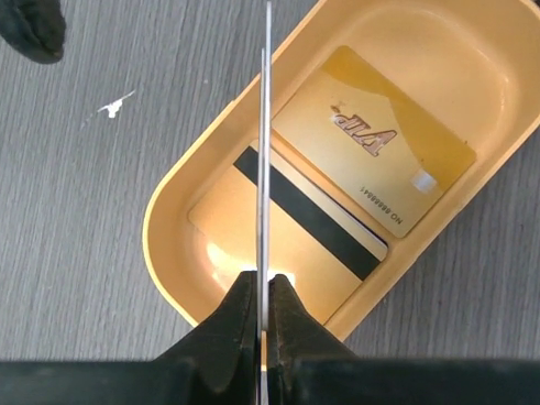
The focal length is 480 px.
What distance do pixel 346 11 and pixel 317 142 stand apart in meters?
0.063

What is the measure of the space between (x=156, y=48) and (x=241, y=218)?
4.17 inches

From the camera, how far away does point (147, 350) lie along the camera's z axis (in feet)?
0.797

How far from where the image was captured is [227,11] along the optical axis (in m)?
0.258

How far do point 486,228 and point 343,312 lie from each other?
7.9cm

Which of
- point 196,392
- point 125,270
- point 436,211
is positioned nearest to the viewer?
point 196,392

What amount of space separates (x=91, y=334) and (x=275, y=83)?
0.527 feet

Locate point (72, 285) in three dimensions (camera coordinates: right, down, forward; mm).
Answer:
(-107, 45, 254)

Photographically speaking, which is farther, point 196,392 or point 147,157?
point 147,157

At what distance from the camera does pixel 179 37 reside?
0.260m

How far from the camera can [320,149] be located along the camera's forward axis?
0.768 ft

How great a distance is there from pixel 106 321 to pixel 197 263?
0.062m

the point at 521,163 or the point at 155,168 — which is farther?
the point at 155,168

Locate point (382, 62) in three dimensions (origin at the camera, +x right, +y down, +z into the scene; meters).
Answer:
(0.055, -0.068, 0.236)

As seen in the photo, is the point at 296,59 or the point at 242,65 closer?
the point at 296,59

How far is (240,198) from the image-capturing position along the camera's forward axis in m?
0.236

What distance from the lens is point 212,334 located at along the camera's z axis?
9.2cm

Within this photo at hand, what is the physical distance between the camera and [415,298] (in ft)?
0.740

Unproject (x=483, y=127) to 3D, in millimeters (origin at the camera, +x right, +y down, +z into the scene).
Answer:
(101, -35, 225)

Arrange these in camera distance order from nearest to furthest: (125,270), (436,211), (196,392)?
(196,392) < (436,211) < (125,270)

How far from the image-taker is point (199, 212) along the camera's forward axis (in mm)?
238

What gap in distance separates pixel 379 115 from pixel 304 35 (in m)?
0.052

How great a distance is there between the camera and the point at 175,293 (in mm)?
204
